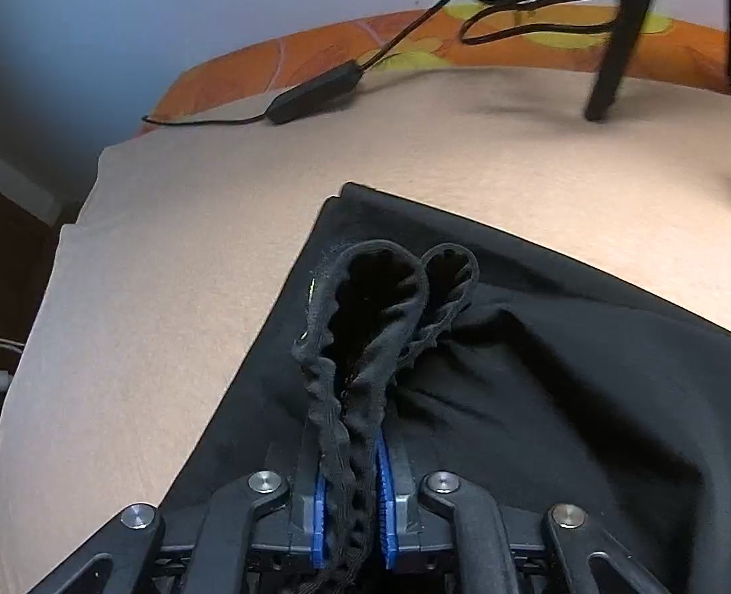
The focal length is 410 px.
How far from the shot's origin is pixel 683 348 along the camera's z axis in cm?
9.9

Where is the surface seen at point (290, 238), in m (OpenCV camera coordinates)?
(-0.035, -0.027, 0.188)

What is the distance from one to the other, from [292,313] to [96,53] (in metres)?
0.486

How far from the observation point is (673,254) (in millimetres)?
120

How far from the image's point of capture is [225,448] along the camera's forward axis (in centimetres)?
15.1

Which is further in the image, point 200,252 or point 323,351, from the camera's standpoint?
point 200,252

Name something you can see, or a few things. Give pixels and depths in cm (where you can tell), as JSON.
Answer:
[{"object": "pants", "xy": [575, 399], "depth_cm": 10.8}, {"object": "orange printed cloth", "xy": [314, 44], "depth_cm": 27.0}, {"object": "cable", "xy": [408, 31]}]

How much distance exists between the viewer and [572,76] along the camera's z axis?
16.6cm

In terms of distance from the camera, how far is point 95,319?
0.756ft

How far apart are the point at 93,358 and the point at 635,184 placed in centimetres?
30.1

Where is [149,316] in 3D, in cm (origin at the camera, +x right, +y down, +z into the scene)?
(-12.0, 1.1, 20.7)

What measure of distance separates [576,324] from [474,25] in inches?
7.57

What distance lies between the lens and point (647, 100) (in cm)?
14.5

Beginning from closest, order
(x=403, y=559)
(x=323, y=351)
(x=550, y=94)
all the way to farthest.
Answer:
(x=403, y=559) → (x=323, y=351) → (x=550, y=94)

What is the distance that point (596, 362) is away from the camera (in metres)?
0.107

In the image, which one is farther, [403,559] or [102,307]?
[102,307]

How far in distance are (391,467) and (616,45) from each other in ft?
0.559

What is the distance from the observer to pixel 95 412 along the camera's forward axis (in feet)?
0.649
